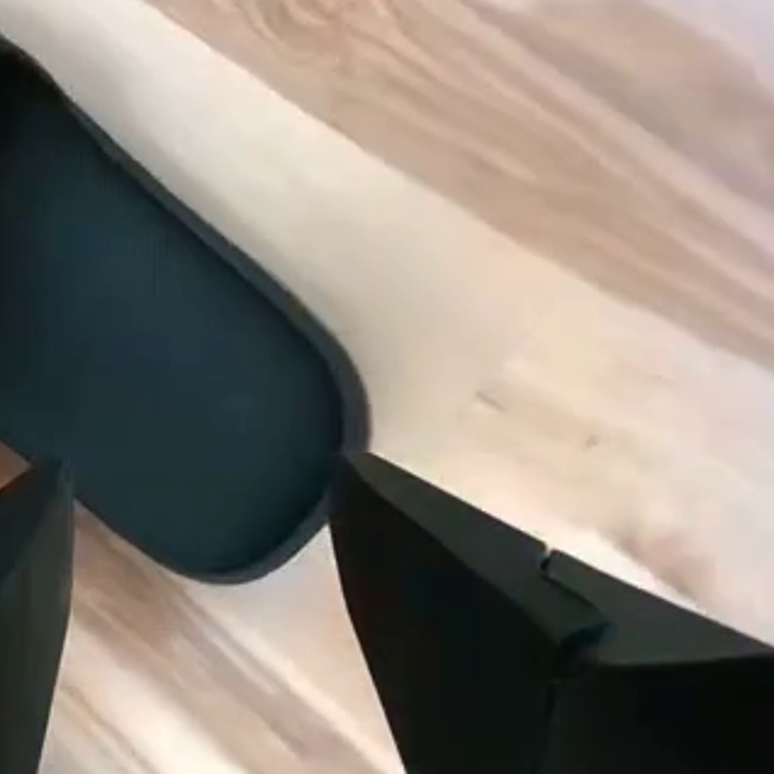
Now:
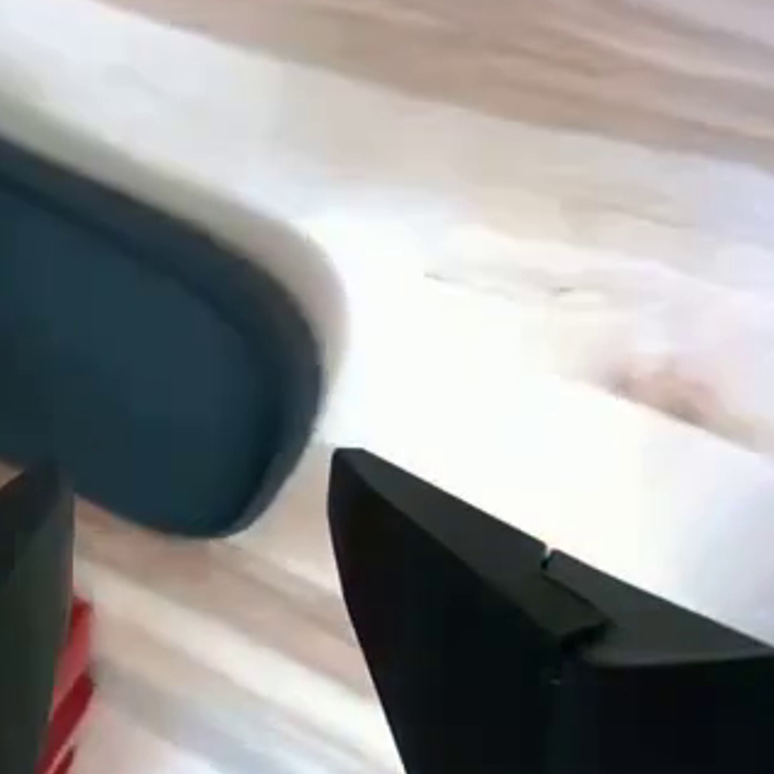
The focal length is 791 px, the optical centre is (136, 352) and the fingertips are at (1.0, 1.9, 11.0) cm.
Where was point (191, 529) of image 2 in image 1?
[190, 567]
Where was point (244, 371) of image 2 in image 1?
[308, 429]
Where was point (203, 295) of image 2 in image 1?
[295, 340]
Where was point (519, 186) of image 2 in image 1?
[583, 339]
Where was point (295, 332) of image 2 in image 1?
[358, 410]
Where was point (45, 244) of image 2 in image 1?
[152, 257]
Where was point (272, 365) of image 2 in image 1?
[337, 424]
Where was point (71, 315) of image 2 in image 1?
[152, 327]
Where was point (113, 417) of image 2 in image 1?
[154, 435]
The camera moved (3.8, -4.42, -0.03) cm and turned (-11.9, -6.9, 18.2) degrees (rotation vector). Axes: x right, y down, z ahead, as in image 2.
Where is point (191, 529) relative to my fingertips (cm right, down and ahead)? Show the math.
In image 1: (190, 567)
Lens distortion: small
Corrected for the turn = (190, 567) rotated by (11.9, 6.9, -18.2) degrees = (321, 361)
Shift in y = 361 - 529 = -168 px
Pixels from centre = 361 - 352 = 9 px
Depth = (focal length * move down - pixels from centre * move ahead) / shift = (791 * (-4.42) - 9 * (-0.03)) / (-168) = (-3496.22 - (-0.27)) / (-168) = -3495.95 / (-168) = 20.8 cm
Right of the camera = (x - centre x) * depth / focal length = (191 - 136) * 20.8 / 791 = 1.4 cm
Down from the camera = (y - centre y) * depth / focal length = (529 - 352) * 20.8 / 791 = 4.7 cm
Offset = (right, down, depth) - fingertips = (1.4, 4.7, 20.8) - (1.0, 1.9, 11.0) = (0.4, 2.8, 9.8) cm
Between the fingers? no
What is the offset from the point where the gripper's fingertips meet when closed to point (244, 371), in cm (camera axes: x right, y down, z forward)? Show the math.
In image 1: (308, 429)
Lens distortion: small
Corrected for the turn = (308, 429) rotated by (11.9, 6.9, -18.2) degrees = (401, 191)
Shift in y = 191 - 371 = -180 px
Pixels from centre = 191 - 352 = -161 px
Depth = (focal length * move down - pixels from centre * move ahead) / shift = (791 * (-4.42) - (-161) * (-0.03)) / (-180) = (-3496.22 - 4.83) / (-180) = -3501.05 / (-180) = 19.5 cm
Right of the camera = (x - centre x) * depth / focal length = (244 - 136) * 19.5 / 791 = 2.7 cm
Down from the camera = (y - centre y) * depth / focal length = (371 - 352) * 19.5 / 791 = 0.5 cm
Offset = (right, down, depth) - fingertips = (2.7, 0.5, 19.5) - (1.0, 1.9, 11.0) = (1.7, -1.4, 8.5) cm
Between the fingers? no
